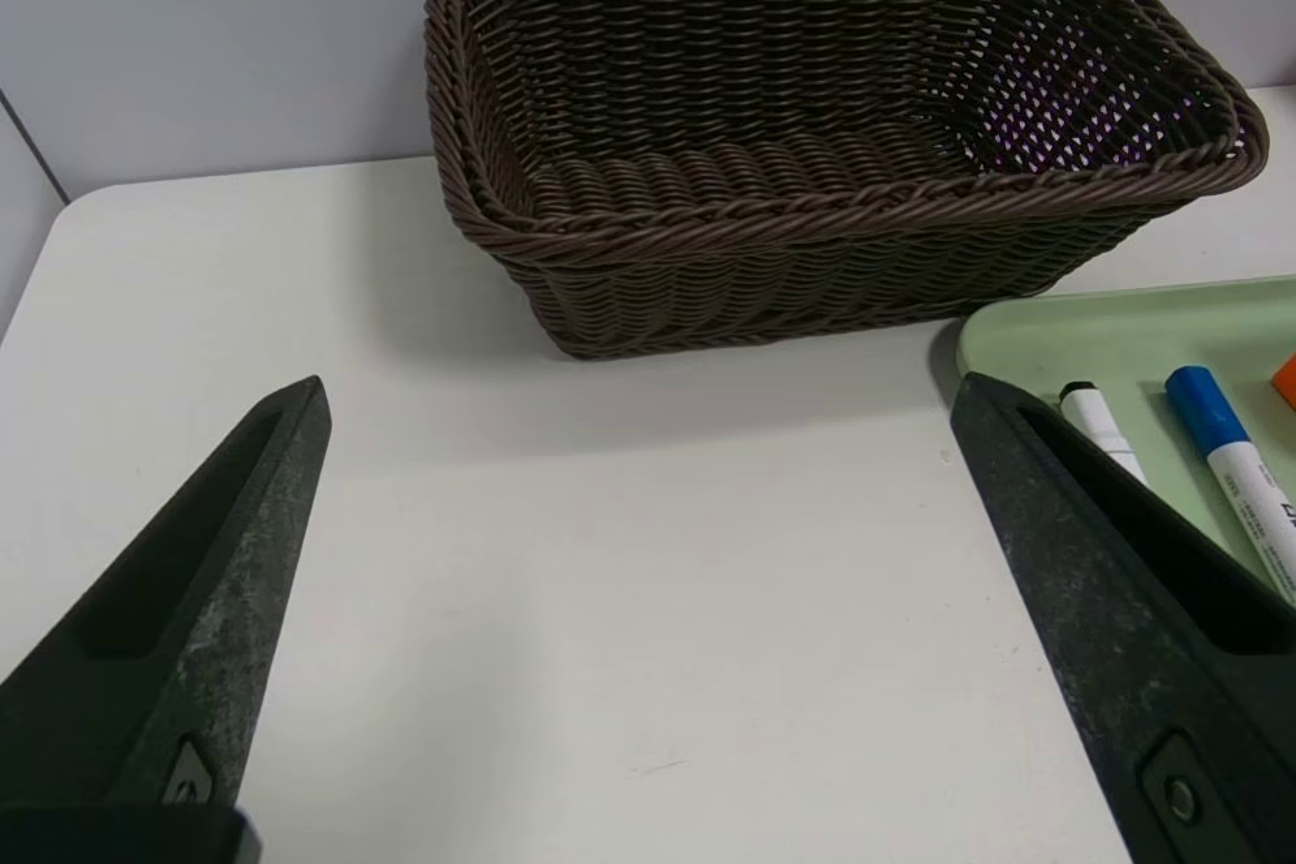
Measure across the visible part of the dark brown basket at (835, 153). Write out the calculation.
Real size ≈ 29.0 cm
Edges: (435, 157), (1267, 157)
Size in pixels = 1267 - 435 = 832 px
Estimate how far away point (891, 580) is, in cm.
30.3
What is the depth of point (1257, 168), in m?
0.288
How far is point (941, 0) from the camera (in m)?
0.412
